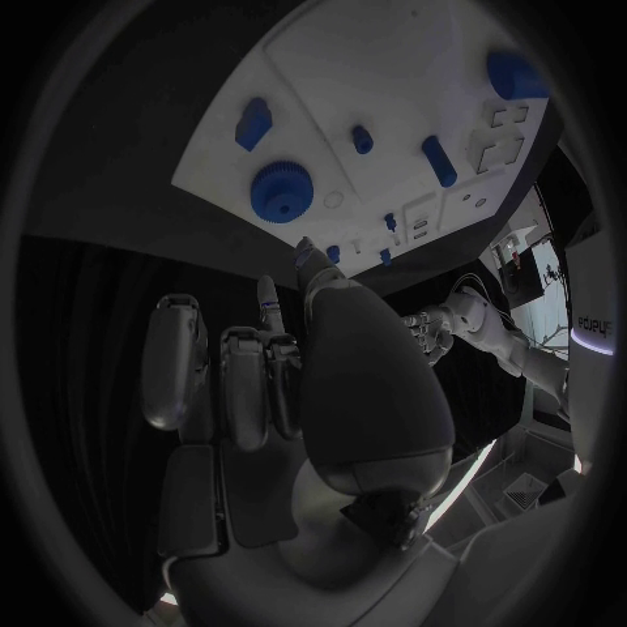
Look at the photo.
### What's the distance from my viewpoint to point (216,265)?
approx. 25.2 cm

### Looking at this photo, what's the depth of point (457,329)?
approx. 36.7 cm

### So how far away from us is point (297,187) in this picture?
approx. 14.1 cm

### How far is it from point (207,135) over to point (457,329)?
approx. 56.5 cm

### Range to point (370,145)?
approx. 9.8 cm

### is point (207,135) closer than 7 cm to the camera
Write 1 for yes and 0 for no.
0

